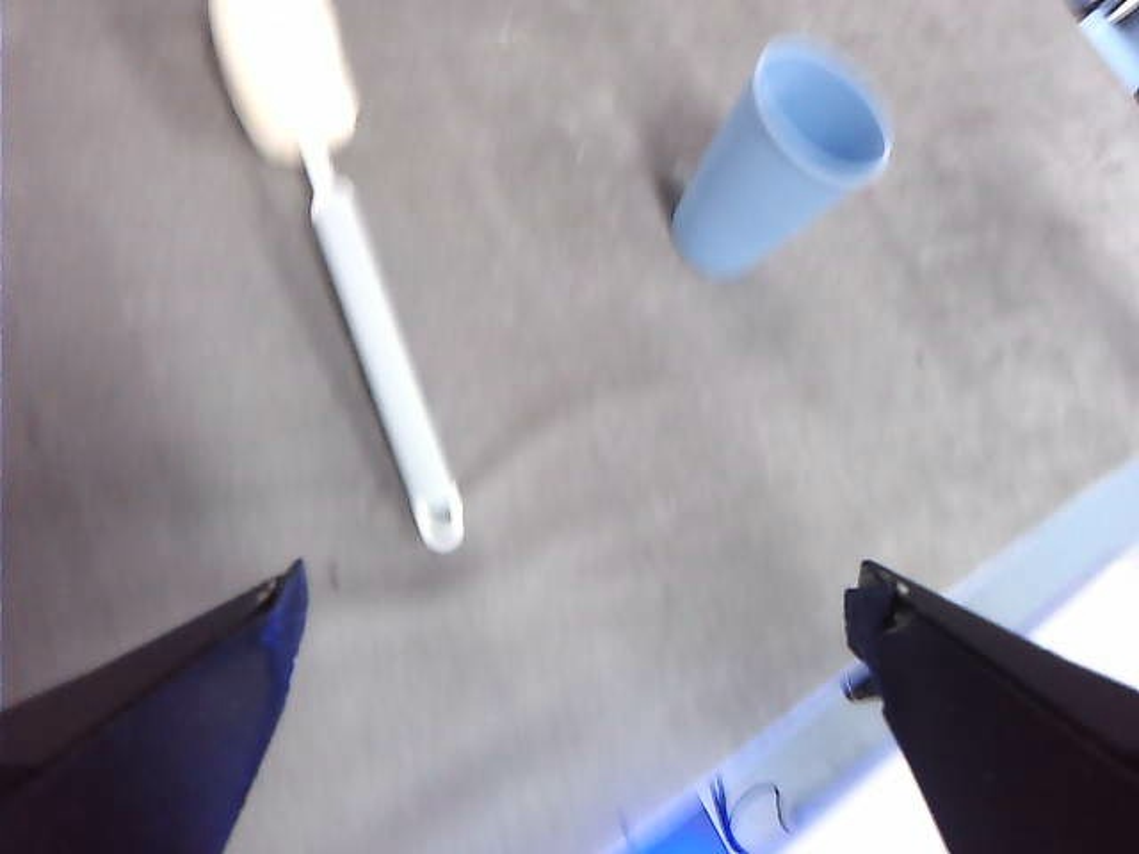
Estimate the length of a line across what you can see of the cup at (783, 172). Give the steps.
Physical span ≈ 7.0 cm
Edge pixels: (717, 134), (834, 202)
Span in the image = √((834 - 717)² + (202 - 134)²) = 135 px
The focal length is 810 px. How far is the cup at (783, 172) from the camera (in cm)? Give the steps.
Distance from the camera = focal length × physical span / span in the image = 810 × 7.0 / 135 = 42.0 cm
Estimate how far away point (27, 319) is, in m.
0.32
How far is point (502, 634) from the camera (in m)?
0.35
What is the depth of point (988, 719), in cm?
8.2
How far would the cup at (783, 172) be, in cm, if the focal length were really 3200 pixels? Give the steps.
Distance from the camera = focal length × physical span / span in the image = 3200 × 7.0 / 135 = 165.9 cm
